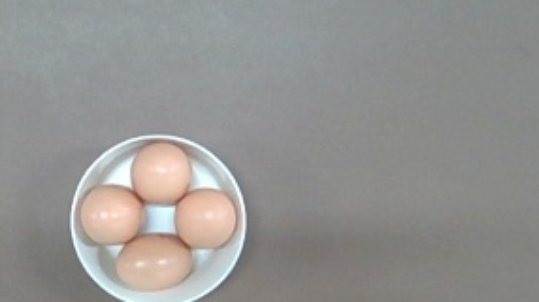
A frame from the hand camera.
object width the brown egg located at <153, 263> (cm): 5.1
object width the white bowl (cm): 12.1
